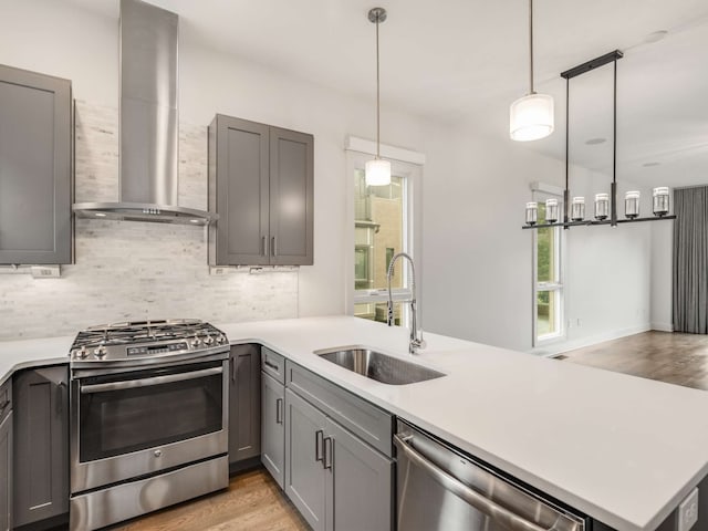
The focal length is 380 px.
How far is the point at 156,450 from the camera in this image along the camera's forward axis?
2.09 m

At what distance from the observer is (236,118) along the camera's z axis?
2674 millimetres

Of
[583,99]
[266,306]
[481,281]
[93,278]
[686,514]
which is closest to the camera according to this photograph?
[686,514]

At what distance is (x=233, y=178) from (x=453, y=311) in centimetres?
289

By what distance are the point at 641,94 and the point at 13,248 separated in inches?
201

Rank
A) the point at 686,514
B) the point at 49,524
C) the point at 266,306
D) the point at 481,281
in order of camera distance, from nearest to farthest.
the point at 686,514 < the point at 49,524 < the point at 266,306 < the point at 481,281

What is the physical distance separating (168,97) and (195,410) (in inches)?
78.9

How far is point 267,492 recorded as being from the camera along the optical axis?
233cm

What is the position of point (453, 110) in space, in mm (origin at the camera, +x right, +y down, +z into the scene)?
(1054, -1654, 4035)

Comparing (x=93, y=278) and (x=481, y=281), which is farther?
(x=481, y=281)

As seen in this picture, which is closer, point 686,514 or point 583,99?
point 686,514

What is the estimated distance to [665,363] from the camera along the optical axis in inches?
215

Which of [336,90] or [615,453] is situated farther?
[336,90]

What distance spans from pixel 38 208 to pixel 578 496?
8.65 feet

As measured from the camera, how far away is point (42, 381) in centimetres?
187

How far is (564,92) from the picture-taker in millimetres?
3643

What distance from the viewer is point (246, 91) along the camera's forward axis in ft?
10.0

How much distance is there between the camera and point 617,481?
2.73 feet

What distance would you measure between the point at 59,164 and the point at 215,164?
2.87 ft

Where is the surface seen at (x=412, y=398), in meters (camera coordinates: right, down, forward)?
(0.20, 0.47, 1.34)

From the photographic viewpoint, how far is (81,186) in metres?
2.42

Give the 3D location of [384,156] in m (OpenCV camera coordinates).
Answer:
(0.30, -1.09, 3.78)

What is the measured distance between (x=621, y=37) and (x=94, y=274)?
3992 mm
